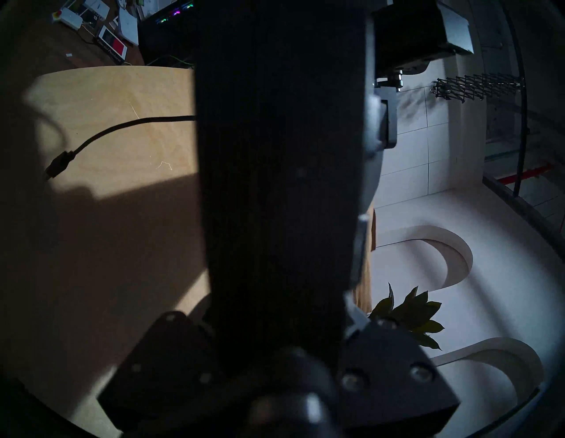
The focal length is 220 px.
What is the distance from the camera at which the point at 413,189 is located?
2317 millimetres

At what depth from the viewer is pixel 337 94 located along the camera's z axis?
0.215 feet

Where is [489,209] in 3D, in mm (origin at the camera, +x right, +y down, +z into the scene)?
(2210, -98, 1902)

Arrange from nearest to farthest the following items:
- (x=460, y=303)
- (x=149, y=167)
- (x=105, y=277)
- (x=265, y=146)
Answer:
(x=265, y=146) → (x=105, y=277) → (x=149, y=167) → (x=460, y=303)

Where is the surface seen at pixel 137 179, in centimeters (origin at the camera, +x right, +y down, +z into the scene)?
(-19.3, -5.3, 27.7)

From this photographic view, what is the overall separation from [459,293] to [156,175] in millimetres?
1980

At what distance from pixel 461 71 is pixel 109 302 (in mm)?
2803

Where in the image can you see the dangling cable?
[121, 125]

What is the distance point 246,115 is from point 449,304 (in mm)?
1917

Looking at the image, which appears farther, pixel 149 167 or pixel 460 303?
pixel 460 303

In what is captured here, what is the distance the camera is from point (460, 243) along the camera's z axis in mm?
1804

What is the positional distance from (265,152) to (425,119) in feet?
8.264

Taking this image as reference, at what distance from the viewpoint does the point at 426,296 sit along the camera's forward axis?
115.8cm

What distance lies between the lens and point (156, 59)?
4.592 ft

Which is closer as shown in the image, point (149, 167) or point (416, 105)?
point (149, 167)

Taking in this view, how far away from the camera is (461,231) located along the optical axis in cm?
183.7

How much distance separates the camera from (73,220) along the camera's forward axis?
179 millimetres

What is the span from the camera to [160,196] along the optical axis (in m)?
0.315
